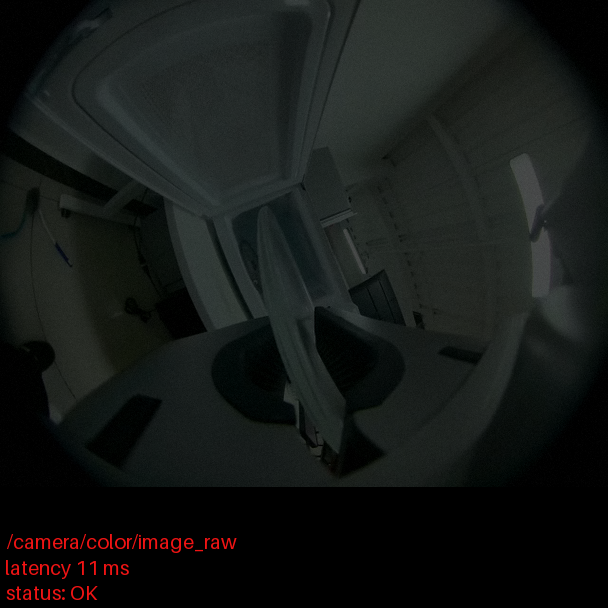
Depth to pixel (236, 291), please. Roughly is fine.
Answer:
Approx. 34 centimeters.
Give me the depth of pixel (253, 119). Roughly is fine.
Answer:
Approx. 13 centimeters.
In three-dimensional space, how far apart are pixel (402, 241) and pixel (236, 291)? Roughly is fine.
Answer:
Approx. 282 centimeters.
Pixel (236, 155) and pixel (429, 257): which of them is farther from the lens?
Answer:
Pixel (429, 257).
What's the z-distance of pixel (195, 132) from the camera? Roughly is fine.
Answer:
Approx. 11 centimeters.
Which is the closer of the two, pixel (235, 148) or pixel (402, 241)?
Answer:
Pixel (235, 148).
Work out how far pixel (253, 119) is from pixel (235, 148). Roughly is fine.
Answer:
Approx. 5 centimeters.
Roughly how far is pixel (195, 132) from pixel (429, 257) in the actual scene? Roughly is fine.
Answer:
Approx. 284 centimeters.
